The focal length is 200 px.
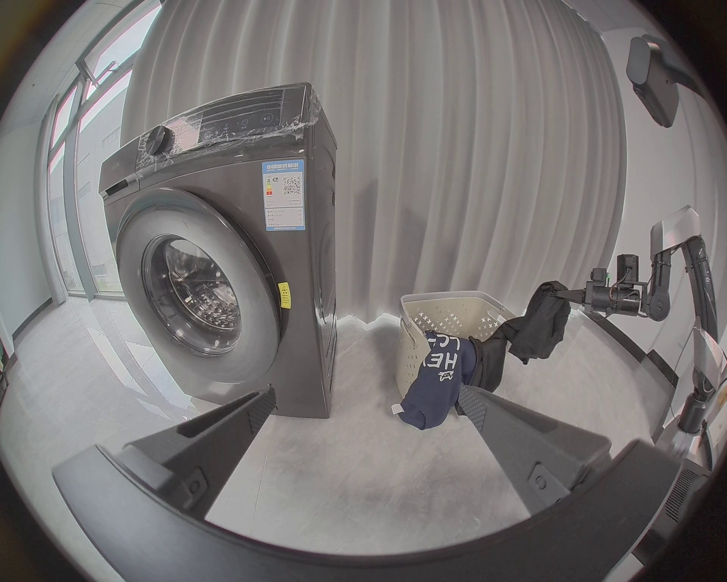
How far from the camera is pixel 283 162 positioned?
0.251 meters

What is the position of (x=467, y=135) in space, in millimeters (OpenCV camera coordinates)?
(459, -684, 659)

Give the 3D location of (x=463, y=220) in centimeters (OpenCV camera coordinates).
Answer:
(46.2, -32.3, 82.0)

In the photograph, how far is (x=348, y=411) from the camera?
0.620 metres

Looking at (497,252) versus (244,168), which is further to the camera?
(497,252)

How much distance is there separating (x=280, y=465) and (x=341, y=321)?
73.6cm

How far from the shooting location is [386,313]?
1134mm

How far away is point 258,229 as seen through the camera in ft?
0.976

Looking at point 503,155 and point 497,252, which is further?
point 497,252

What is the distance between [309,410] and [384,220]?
789 millimetres

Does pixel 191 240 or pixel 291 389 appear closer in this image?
pixel 191 240

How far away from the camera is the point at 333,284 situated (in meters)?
0.673

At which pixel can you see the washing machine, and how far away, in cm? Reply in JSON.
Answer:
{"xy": [228, 227], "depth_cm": 26.4}

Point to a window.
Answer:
(76,152)

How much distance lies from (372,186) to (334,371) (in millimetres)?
782

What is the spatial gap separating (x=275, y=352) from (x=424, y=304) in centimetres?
50.6

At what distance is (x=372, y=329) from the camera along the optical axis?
1046mm

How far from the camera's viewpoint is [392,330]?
3.414 ft

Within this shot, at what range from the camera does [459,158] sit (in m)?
0.729
